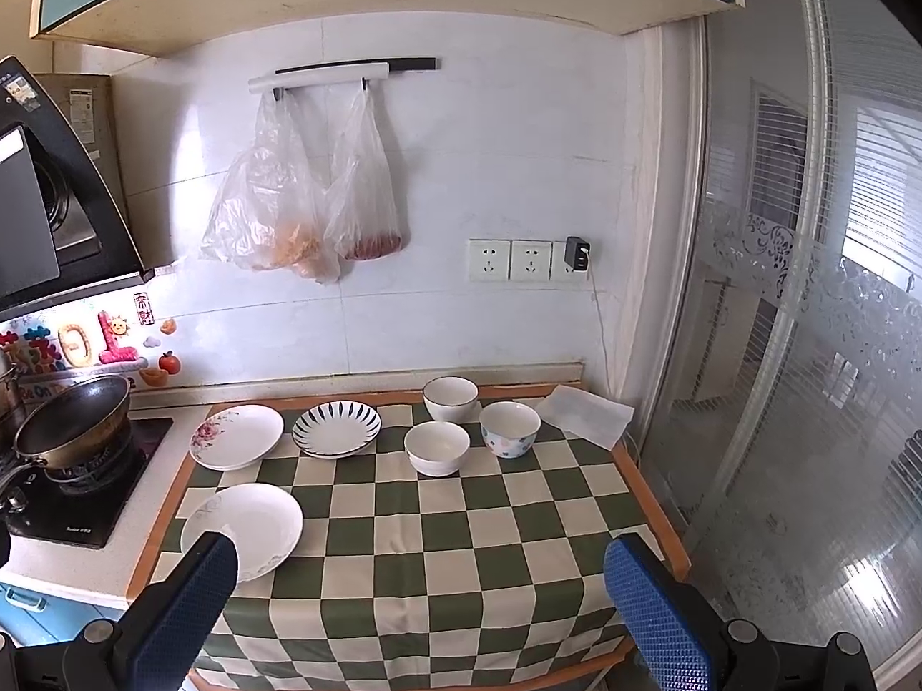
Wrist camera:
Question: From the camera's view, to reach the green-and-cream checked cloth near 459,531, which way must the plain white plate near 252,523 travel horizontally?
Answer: Right

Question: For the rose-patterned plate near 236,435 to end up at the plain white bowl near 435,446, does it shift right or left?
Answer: Right

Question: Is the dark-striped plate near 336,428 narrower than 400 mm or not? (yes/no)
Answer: Yes

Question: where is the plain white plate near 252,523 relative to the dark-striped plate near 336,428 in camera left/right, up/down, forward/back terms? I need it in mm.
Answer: Left: 106 mm / down: 153 mm / back: 220 mm

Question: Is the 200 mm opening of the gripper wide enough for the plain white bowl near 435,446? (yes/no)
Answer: Yes

